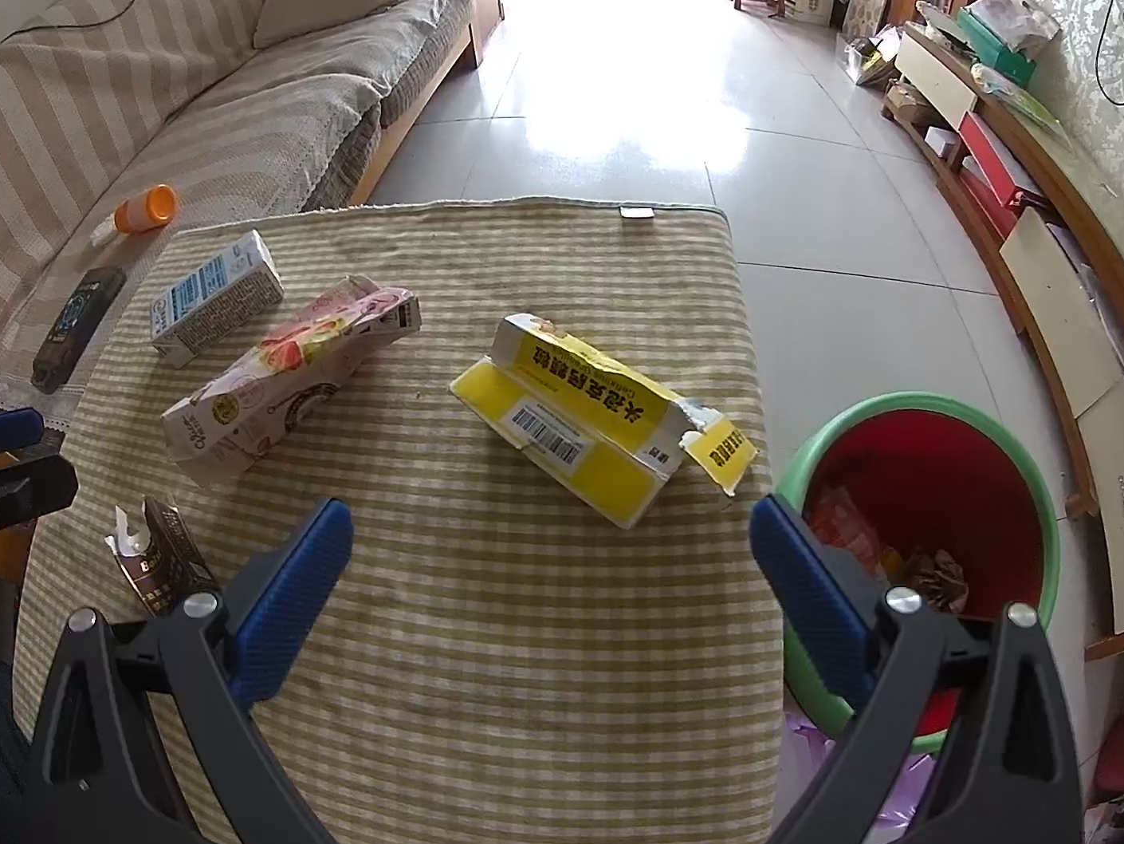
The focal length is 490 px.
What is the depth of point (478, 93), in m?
1.470
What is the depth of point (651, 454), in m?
0.216
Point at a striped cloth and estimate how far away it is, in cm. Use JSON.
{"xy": [517, 682], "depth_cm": 18.8}
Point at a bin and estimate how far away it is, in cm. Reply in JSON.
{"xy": [934, 473], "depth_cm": 30.2}
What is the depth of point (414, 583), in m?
0.217
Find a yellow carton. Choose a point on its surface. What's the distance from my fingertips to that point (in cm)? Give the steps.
Where the fingertips would meet: pixel (556, 494), depth ≈ 12.9 cm
Yellow carton: pixel (611, 433), depth ≈ 22.6 cm
Forward = object depth - fingertip depth = 22.6 - 12.9 = 9.7 cm
Right of the fingertips ≈ 2.6 cm
Down from the fingertips ≈ -0.2 cm
Total distance = √(forward² + right² + down²) = √(9.7² + 2.6² + (-0.2)²) = 10.0 cm
